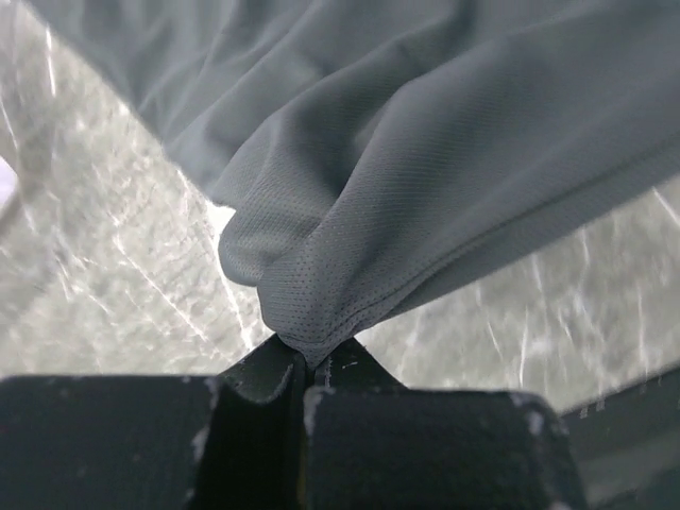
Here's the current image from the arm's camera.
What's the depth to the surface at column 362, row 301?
About 11.9 centimeters.
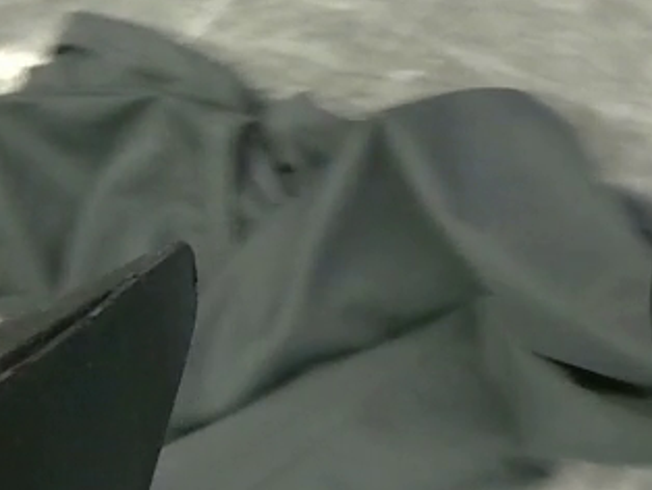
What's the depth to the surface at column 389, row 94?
About 38.9 centimeters.
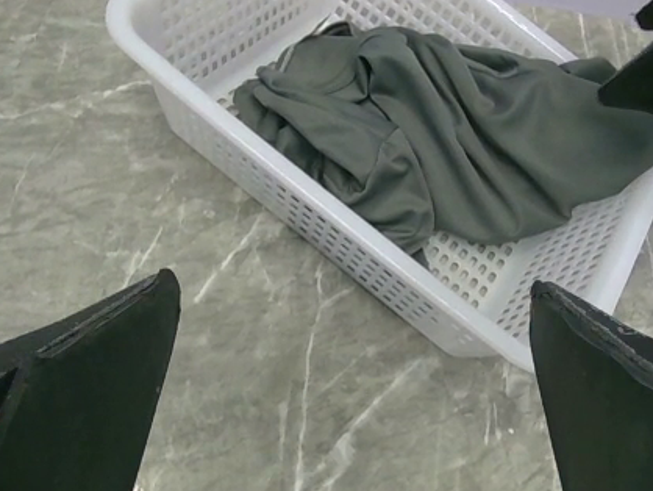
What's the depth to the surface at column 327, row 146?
About 40.7 centimeters.
